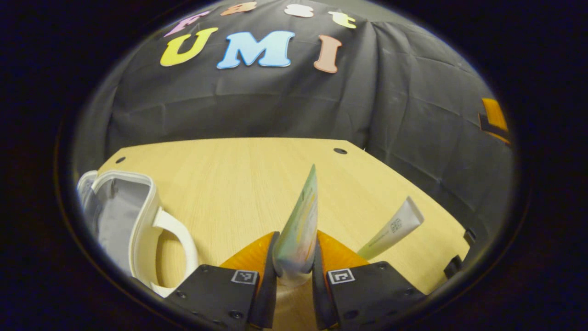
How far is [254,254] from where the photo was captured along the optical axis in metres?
0.088

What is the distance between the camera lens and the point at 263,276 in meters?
0.062

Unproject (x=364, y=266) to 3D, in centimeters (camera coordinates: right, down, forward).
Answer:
(4.1, 6.4, 6.0)

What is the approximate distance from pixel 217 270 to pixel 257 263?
29 millimetres

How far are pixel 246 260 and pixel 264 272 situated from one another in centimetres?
1.9

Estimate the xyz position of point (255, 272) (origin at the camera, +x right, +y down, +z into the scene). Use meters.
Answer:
(-0.021, 0.065, 0.061)

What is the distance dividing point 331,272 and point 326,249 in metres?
0.035

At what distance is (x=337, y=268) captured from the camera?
6.8 centimetres

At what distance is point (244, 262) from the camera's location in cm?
7.5

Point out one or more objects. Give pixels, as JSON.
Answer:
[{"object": "soft plastic tube", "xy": [299, 225]}, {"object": "suitcase", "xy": [124, 225]}, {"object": "table", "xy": [239, 184]}]

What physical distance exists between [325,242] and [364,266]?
0.048m

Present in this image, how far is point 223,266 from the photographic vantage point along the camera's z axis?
0.216ft

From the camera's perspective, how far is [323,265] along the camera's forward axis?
0.074 m

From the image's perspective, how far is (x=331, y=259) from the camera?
80mm

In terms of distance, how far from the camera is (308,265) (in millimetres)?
77
